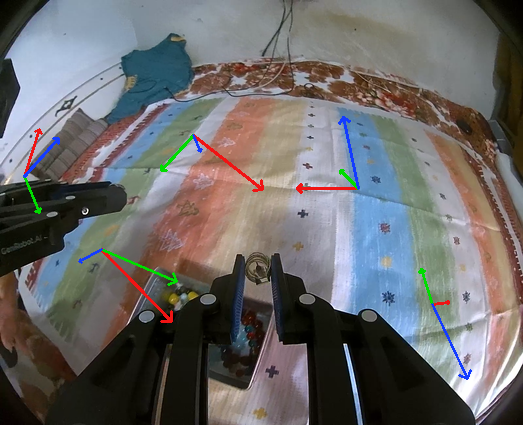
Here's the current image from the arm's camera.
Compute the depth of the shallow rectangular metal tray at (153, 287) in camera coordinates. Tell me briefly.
Close to 19.3 cm.

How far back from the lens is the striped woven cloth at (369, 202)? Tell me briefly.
31.3 cm or so.

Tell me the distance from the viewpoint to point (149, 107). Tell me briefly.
It's roughly 65.6 cm from the lens.

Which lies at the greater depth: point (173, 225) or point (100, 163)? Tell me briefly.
Point (100, 163).

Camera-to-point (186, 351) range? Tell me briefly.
The depth is 4.7 cm.

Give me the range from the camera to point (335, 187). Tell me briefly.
I'd estimate 33.6 cm.

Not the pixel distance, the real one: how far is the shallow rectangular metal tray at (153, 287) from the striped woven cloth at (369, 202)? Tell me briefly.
~34.8 cm

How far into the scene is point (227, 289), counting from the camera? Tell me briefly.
8.3 cm from the camera.

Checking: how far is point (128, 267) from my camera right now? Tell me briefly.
It's about 25.7 cm away.

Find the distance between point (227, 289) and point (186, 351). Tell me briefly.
roughly 3.8 cm

